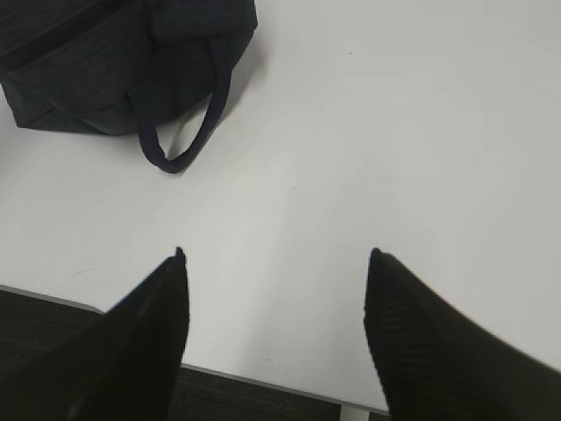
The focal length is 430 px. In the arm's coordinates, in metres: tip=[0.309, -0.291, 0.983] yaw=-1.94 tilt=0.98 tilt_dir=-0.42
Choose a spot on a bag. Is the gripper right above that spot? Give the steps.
Bag: at (114, 67)
Going straight down, the gripper lands at: (251, 394)
Error right in the image ≈ -0.110 m
Error up in the image ≈ 0.213 m
Image right, in the arm's axes = (cos(yaw), sin(yaw)) = (cos(-1.94), sin(-1.94)) = (-0.361, -0.933)
Image up, in the arm's axes = (-sin(yaw), cos(yaw)) = (0.933, -0.361)
Move = error right · image right + error up · image up = -0.110 · (-0.361, -0.933) + 0.213 · (0.933, -0.361) = (0.238, 0.026) m
New position = tip + move = (0.309, -0.291) + (0.238, 0.026) = (0.547, -0.265) m
Length of the move = √(0.238² + 0.026²) = 0.239 m
Lined up (within 0.02 m)? 0.239 ≥ 0.02, so no
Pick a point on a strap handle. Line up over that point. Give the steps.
Strap handle: at (154, 153)
Going straight down, the gripper lands at: (251, 394)
Error right in the image ≈ -0.090 m
Error up in the image ≈ 0.192 m
Image right, in the arm's axes = (cos(yaw), sin(yaw)) = (cos(-1.94), sin(-1.94)) = (-0.361, -0.933)
Image up, in the arm's axes = (-sin(yaw), cos(yaw)) = (0.933, -0.361)
Move = error right · image right + error up · image up = -0.090 · (-0.361, -0.933) + 0.192 · (0.933, -0.361) = (0.212, 0.015) m
New position = tip + move = (0.309, -0.291) + (0.212, 0.015) = (0.521, -0.276) m
Length of the move = √(0.212² + 0.015²) = 0.213 m
Already lined up (within 0.02 m)? 0.213 ≥ 0.02, so no
